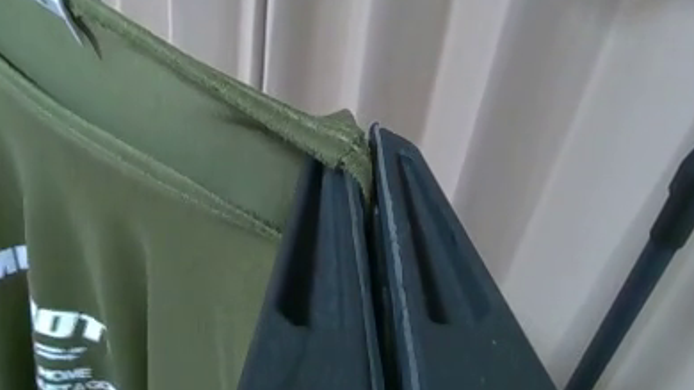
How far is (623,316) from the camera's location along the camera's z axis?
52.0 cm

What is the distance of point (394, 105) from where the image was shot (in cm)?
80.4

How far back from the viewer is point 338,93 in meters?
0.906

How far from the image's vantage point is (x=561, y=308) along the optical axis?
2.863 ft

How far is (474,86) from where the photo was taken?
0.799m

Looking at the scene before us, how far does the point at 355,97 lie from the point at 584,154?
33.0 centimetres

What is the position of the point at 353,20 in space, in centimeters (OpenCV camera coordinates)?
(0.8, -25.1, 82.9)

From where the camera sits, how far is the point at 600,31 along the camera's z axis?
63.4cm

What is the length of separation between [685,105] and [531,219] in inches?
9.57

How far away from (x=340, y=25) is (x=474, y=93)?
215 millimetres

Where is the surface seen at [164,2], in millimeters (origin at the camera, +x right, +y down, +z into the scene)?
(-319, -336, 988)

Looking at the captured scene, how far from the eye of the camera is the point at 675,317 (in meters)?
0.798

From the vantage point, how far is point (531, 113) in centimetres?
73.6

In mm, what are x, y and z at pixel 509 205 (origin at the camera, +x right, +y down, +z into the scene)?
(224, 15, 818)

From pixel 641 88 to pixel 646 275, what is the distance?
26.5 cm

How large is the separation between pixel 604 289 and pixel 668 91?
295 millimetres

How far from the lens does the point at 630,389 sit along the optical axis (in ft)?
2.899
